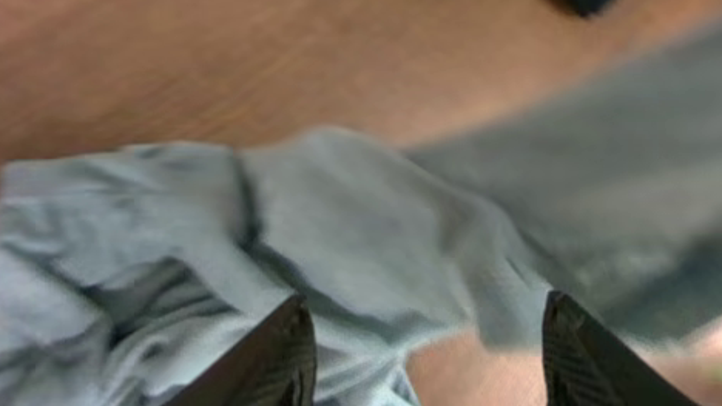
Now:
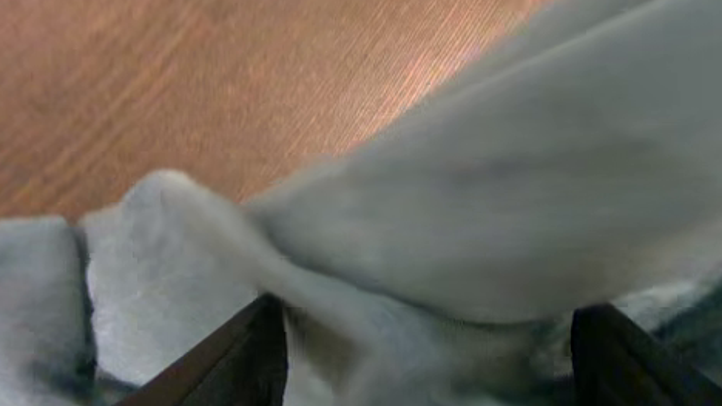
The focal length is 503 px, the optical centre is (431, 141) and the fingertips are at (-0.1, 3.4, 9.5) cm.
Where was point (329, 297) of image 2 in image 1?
[454, 190]
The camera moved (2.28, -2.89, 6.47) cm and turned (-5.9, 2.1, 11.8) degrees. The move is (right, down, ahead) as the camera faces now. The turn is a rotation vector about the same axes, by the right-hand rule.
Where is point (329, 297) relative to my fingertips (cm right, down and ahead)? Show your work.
Match in image 1: (454, 190)
Lens distortion: small
Without the rotation = (454, 190) rotated by (5.9, -2.1, -11.8) degrees = (440, 135)
Shift in y = 135 - 297 = -162 px
Pixels from centre = 135 - 141 = -6 px
Depth = (focal length · move down - pixels from centre · move ahead) / shift = (503 · (-2.89) - (-6) · 6.47) / (-162) = (-1453.67 - (-38.82)) / (-162) = -1414.85 / (-162) = 8.7 cm
Right of the camera = (x - centre x) · depth / focal length = (329 - 431) · 8.7 / 503 = -1.8 cm
Down from the camera = (y - centre y) · depth / focal length = (297 - 141) · 8.7 / 503 = 2.7 cm
Offset = (right, down, depth) - fingertips = (-1.8, 2.7, 8.7) - (-0.1, 3.4, 9.5) = (-1.7, -0.7, -0.8) cm
Between the fingers? yes
